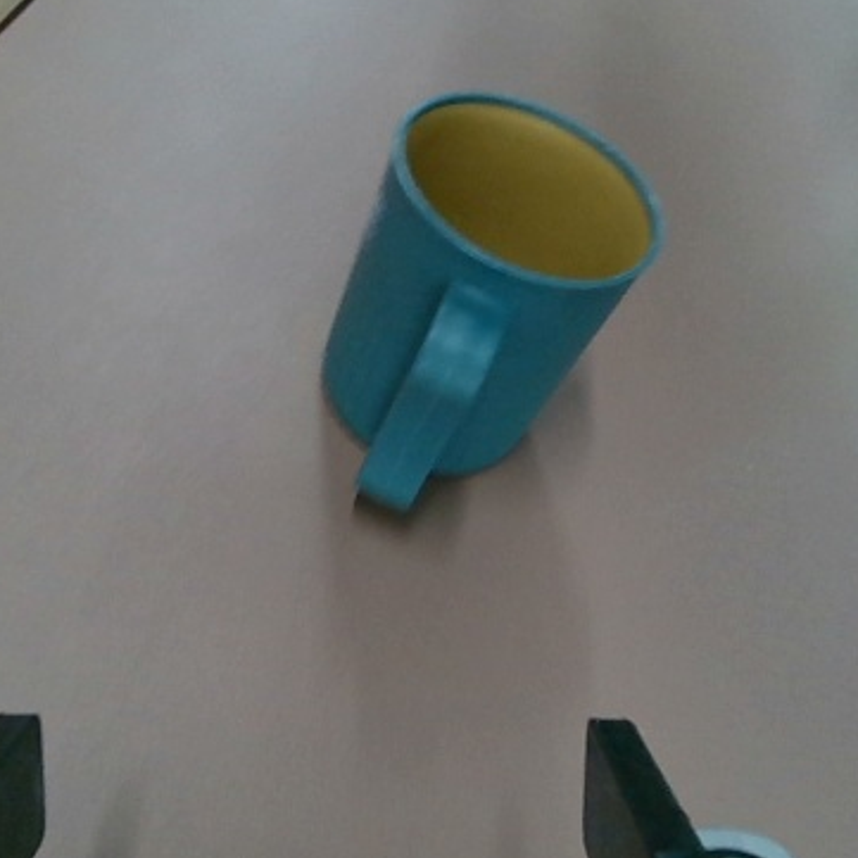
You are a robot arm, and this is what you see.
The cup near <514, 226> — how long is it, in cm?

I make the cup near <514, 226> about 12 centimetres.

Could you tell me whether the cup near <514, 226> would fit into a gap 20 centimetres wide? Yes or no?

Yes

